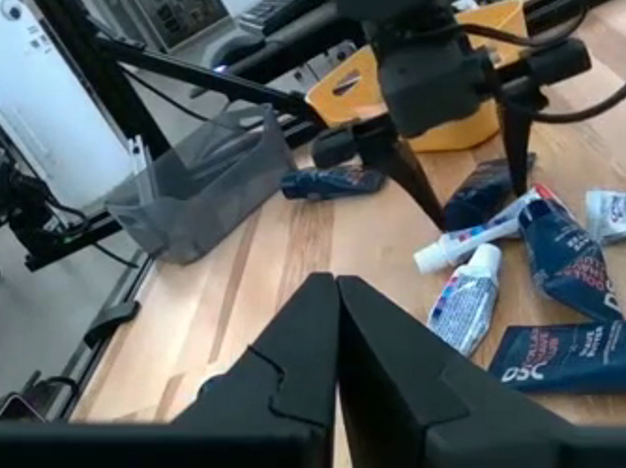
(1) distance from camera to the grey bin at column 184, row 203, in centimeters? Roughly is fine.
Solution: 63cm
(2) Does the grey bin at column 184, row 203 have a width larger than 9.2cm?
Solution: yep
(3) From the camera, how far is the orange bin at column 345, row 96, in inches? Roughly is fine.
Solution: 26in
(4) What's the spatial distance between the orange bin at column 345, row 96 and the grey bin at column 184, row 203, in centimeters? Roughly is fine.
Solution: 21cm
